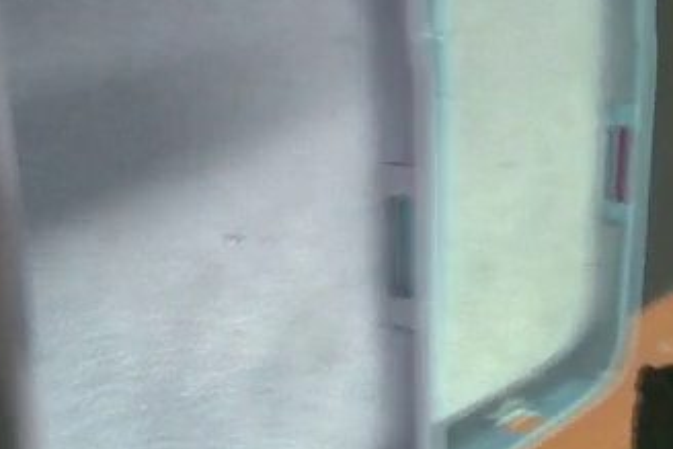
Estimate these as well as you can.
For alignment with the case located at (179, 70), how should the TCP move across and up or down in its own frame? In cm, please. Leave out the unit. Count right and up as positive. -1.6, 3.2
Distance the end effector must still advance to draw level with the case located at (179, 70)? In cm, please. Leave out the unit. 3.0
